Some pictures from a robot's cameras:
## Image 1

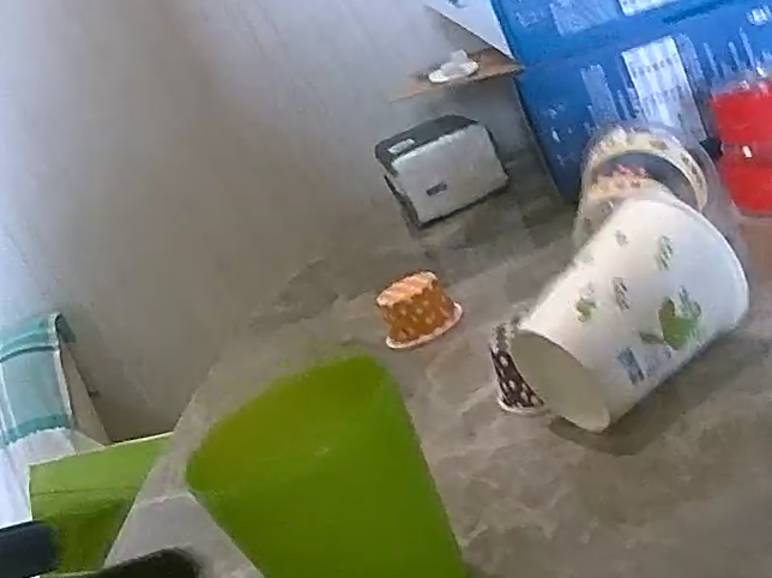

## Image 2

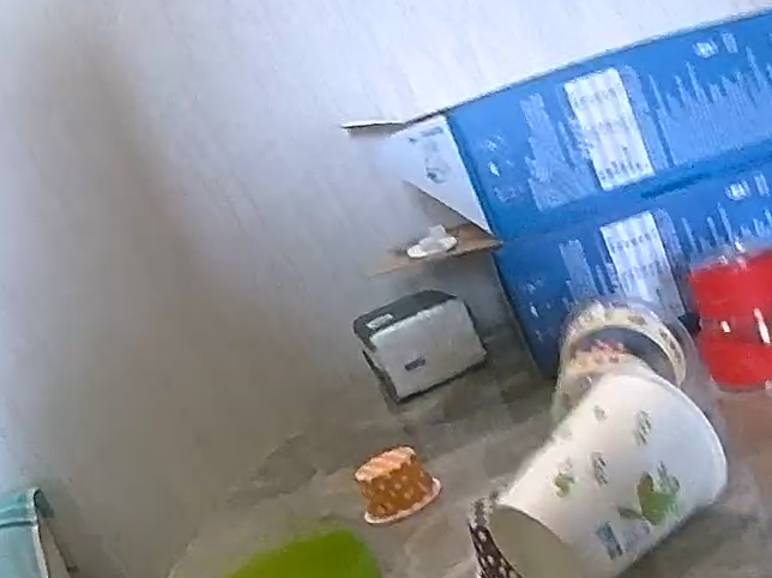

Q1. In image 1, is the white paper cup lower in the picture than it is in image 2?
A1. no

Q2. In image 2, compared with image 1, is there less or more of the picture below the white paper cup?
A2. less

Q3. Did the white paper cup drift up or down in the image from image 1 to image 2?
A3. down

